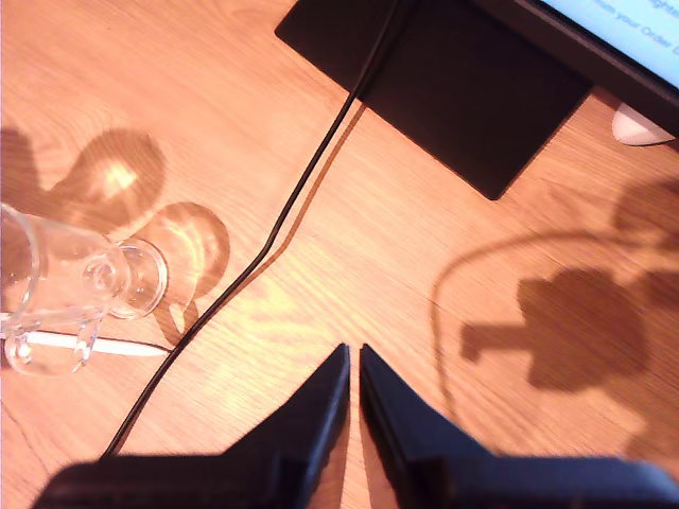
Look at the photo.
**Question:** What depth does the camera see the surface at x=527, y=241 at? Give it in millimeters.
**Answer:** approx. 283 mm

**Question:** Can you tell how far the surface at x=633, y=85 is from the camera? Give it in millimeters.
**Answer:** approx. 161 mm

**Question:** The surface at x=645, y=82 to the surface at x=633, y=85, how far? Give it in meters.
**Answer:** approx. 0.004 m

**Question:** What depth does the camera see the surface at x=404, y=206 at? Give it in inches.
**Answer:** approx. 11.8 in

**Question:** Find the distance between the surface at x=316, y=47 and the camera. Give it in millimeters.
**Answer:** approx. 316 mm

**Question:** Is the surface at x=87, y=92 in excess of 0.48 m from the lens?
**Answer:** no

